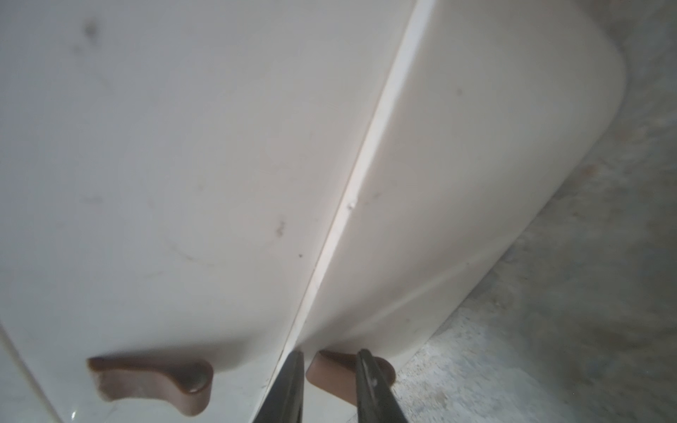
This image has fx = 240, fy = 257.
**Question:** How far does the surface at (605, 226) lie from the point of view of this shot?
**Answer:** 7.2 centimeters

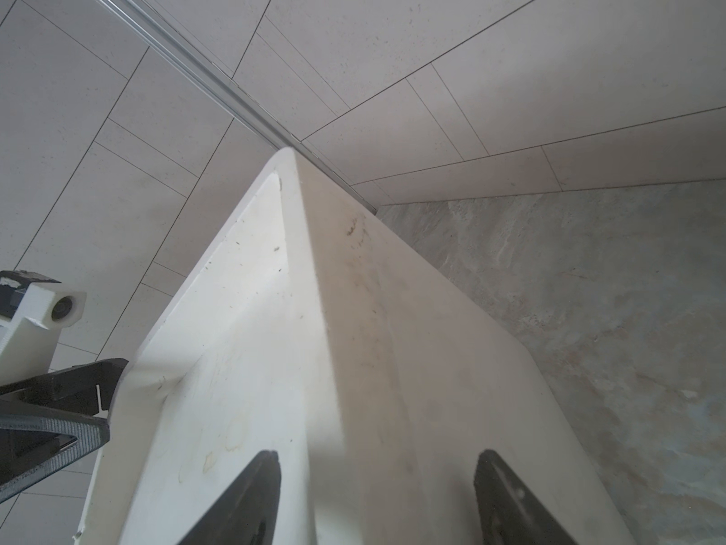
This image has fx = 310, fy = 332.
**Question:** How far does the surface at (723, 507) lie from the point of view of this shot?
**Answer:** 17.1 centimeters

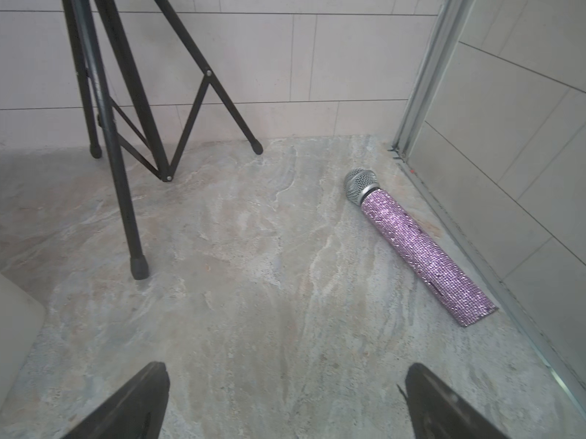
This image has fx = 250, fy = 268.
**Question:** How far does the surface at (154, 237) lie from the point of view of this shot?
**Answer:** 32.9 centimeters

